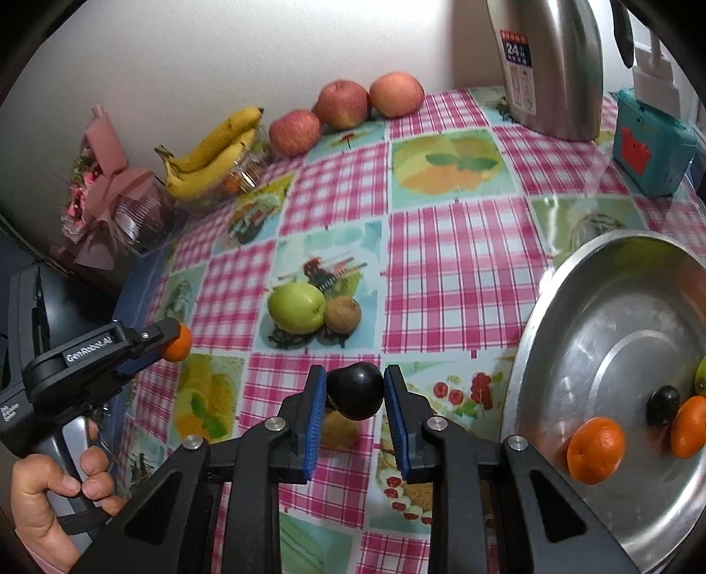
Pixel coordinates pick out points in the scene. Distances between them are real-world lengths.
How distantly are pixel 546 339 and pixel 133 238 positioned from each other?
1.994ft

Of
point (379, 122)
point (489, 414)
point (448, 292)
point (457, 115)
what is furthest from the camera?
point (379, 122)

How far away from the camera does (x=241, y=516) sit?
0.043 m

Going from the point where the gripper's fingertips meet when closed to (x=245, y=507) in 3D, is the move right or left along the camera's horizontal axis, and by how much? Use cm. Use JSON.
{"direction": "left", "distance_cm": 2.6}

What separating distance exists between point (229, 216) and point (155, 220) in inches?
10.90

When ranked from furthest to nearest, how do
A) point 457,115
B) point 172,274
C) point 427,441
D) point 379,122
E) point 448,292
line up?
point 172,274, point 379,122, point 457,115, point 448,292, point 427,441

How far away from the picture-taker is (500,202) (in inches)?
7.39

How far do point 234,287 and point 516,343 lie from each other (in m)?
0.274

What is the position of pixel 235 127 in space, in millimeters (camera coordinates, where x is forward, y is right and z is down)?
(322, -178, -269)

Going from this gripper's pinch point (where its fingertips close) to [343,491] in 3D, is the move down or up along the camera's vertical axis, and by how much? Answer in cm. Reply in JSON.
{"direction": "down", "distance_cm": 8.8}

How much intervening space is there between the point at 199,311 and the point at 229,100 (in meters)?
0.363

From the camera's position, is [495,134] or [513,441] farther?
[495,134]

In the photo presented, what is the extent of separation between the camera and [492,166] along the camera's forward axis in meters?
0.204

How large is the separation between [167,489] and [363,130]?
0.405 meters

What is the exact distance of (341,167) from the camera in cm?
28.8

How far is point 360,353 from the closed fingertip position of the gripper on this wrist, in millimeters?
59

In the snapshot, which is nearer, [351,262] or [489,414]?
[489,414]

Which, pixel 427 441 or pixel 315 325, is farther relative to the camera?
pixel 315 325

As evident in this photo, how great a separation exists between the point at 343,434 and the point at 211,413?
0.152 metres

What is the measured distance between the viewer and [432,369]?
163 millimetres

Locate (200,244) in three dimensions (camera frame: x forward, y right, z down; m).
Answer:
(0.361, -0.232, -0.091)

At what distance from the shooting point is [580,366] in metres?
0.119

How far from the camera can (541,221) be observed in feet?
0.544

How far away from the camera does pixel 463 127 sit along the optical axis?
0.795 feet

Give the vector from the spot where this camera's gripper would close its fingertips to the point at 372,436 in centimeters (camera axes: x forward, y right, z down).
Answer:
(3.0, 1.2, 4.9)

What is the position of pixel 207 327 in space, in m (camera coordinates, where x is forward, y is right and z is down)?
(0.276, -0.165, 0.027)

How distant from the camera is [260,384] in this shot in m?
0.213
